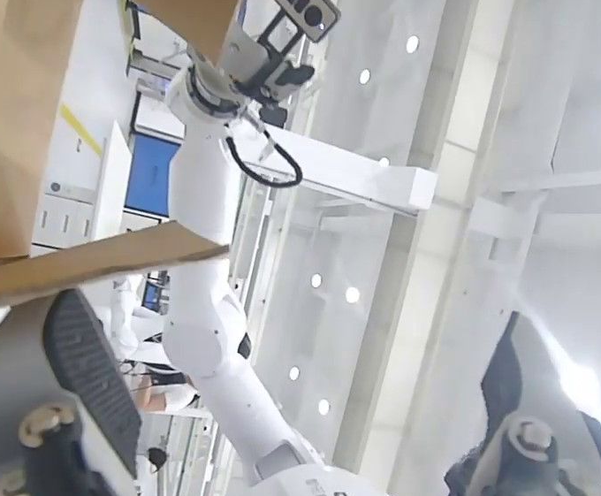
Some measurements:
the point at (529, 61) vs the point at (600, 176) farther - The point at (529, 61)
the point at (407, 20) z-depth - 19.5 feet
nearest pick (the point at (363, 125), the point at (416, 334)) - The point at (416, 334)
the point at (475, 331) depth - 16.6 feet
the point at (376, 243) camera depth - 20.1 feet
